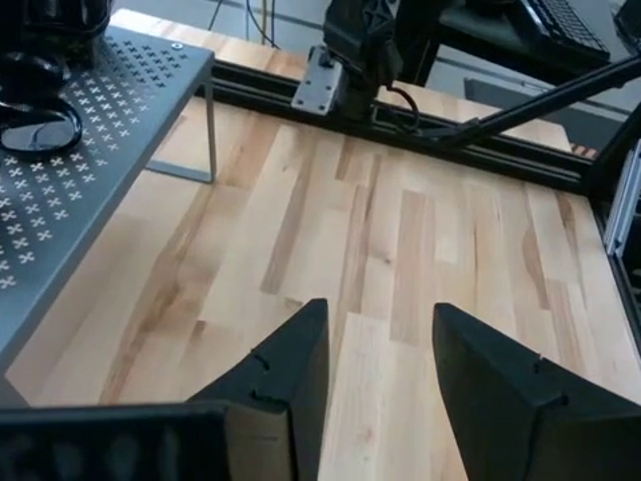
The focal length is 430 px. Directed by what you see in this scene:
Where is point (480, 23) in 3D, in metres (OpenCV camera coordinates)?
(0.294, -0.400, 0.778)

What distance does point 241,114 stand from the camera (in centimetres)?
59.3

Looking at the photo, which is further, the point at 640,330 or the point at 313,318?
the point at 640,330

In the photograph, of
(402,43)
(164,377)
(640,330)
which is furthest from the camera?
(402,43)

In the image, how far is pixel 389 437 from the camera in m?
0.350

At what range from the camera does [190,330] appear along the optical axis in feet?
1.264

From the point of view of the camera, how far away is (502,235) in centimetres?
52.2

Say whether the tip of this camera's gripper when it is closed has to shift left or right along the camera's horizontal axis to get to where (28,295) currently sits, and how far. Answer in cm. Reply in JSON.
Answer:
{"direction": "left", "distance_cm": 16.0}

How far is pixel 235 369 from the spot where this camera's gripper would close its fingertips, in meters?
0.049

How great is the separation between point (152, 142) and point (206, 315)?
6.39 inches

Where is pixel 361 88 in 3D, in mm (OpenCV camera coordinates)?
(54, -200, 570)

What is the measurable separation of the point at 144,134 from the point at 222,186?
0.194 metres

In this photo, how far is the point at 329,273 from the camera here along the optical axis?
44.7cm

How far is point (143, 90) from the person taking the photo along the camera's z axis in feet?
1.118

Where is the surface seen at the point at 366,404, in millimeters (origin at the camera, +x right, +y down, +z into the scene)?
(40, 140, 365)

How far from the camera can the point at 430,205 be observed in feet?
1.766

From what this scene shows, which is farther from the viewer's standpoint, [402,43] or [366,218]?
[402,43]

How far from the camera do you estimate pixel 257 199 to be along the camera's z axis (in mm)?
497

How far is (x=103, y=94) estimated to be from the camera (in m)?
0.329

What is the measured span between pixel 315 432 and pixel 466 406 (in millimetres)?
30

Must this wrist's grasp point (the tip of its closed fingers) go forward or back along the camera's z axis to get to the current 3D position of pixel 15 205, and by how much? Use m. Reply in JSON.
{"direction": "forward", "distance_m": 0.145}

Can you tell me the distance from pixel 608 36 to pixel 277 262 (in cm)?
74.6

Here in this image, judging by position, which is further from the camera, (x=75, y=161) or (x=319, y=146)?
(x=319, y=146)

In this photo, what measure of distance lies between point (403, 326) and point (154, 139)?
0.274 m

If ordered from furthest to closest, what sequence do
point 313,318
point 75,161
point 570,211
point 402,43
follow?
point 402,43, point 570,211, point 75,161, point 313,318

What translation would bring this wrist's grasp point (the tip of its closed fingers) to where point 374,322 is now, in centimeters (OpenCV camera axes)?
(3.6, 6.0, 30.9)

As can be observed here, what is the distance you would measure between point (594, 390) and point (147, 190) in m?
0.485
